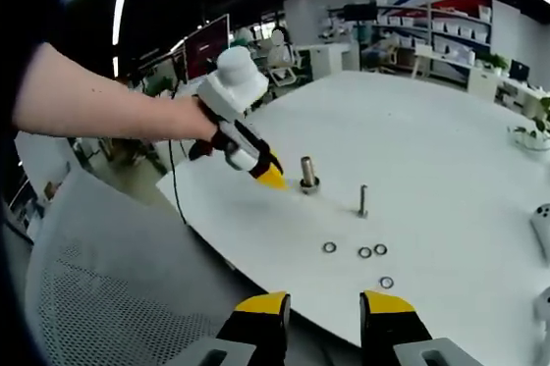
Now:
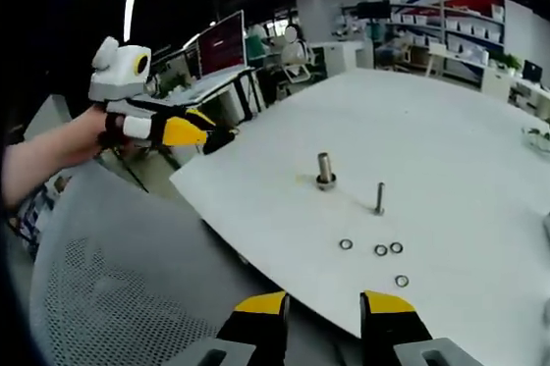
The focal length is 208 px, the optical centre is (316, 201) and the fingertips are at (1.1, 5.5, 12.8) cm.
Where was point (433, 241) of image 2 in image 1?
[418, 242]
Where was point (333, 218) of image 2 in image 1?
[317, 222]
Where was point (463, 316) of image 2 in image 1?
[452, 316]
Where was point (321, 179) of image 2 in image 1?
[305, 182]
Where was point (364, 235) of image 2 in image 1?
[348, 238]
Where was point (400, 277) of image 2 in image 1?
[385, 278]
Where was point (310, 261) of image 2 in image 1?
[295, 265]
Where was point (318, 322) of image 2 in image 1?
[306, 326]
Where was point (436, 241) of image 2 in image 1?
[421, 242]
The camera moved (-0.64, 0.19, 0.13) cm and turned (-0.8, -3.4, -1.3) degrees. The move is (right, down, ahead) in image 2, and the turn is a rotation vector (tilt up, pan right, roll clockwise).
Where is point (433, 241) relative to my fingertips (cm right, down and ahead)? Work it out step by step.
In image 1: (418, 242)
Lens distortion: too large to triangulate
Depth by eye ≈ 26.7 cm
Right of the camera ≈ 17.2 cm
Down from the camera ≈ 5.9 cm
From the fingertips = (right, down, depth) - fingertips = (17.2, 5.9, 26.7) - (1.1, 5.5, 12.8) = (16.1, 0.4, 13.9) cm
Between the fingers? no
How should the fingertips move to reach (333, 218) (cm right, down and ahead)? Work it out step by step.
In image 1: (317, 222)
Lens distortion: small
Without the rotation = (317, 222) rotated by (0.8, 3.4, 1.3) degrees = (329, 219)
Parallax in x = 329 - 333 = -4 px, too small to triangulate
Depth by eye ≈ 32.8 cm
Right of the camera = (x - centre x) × depth / focal length = (333 - 316) × 32.8 / 208 = 2.7 cm
Down from the camera = (y - centre y) × depth / focal length = (218 - 201) × 32.8 / 208 = 2.7 cm
From the fingertips = (right, down, depth) - fingertips = (2.7, 2.7, 32.8) - (1.1, 5.5, 12.8) = (1.6, -2.8, 20.0) cm
Between the fingers? no
